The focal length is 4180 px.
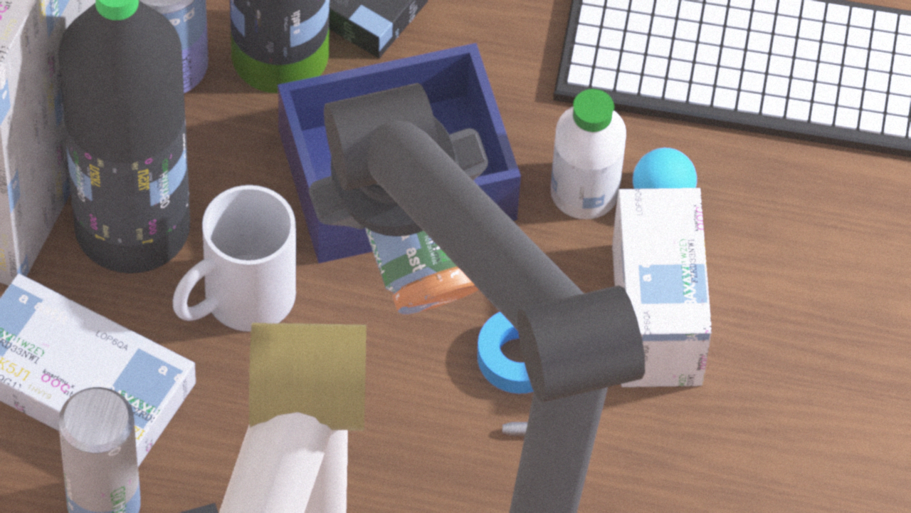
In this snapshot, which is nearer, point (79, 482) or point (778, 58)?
point (79, 482)

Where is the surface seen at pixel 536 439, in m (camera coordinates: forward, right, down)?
(2.515, 0.049, 0.110)

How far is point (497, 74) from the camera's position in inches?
128.22

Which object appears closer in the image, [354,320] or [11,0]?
[11,0]

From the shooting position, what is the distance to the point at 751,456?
308.8 cm

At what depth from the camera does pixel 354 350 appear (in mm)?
2558

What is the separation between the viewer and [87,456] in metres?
2.931

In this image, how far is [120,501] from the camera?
9.834 feet

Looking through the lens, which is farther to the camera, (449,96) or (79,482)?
(449,96)

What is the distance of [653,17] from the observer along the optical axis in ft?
10.735

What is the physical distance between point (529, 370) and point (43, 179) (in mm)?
772

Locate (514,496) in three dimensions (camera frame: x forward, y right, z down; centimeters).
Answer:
(262.7, 3.7, 15.1)

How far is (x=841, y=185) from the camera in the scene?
321.3 centimetres

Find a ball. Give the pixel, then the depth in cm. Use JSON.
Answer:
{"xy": [664, 171], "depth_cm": 315.9}

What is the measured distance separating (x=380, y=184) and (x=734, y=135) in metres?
0.693

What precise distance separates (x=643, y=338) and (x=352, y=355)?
537 millimetres

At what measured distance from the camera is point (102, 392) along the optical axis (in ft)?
9.667

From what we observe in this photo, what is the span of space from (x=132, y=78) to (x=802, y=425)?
568 mm
